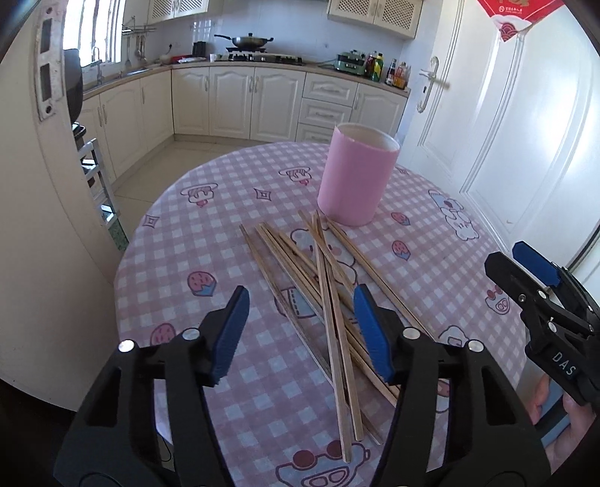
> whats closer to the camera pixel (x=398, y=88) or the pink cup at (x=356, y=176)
The pink cup at (x=356, y=176) is the nearer one.
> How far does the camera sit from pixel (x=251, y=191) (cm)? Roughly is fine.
Roughly 31 cm from the viewpoint.
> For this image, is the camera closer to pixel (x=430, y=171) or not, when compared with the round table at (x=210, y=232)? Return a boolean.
false
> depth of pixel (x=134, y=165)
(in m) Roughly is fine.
Estimated at 1.43 m.
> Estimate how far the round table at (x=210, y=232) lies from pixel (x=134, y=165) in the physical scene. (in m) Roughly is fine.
Estimated: 1.78 m.
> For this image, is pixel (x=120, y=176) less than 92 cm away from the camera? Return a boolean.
false
